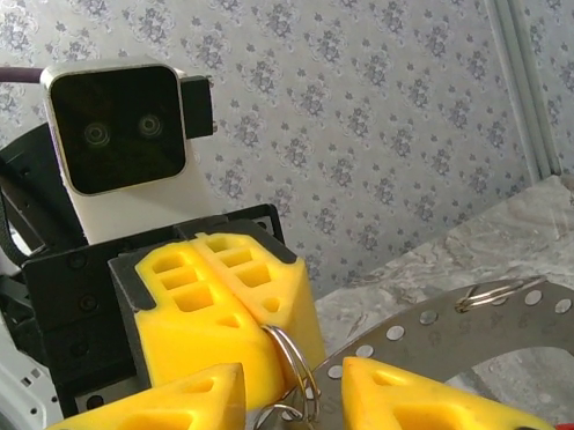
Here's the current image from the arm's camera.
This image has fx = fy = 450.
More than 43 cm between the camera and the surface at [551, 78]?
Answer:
yes
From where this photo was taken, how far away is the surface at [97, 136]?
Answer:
15.1 cm
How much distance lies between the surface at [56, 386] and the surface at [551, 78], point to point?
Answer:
83.1 cm
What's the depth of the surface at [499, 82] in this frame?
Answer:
78.6 cm
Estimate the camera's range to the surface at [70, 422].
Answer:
6.9 cm
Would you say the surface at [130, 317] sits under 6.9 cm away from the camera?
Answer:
no
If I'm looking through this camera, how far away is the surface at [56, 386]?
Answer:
15.6 cm
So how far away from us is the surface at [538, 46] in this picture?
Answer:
73.2 cm
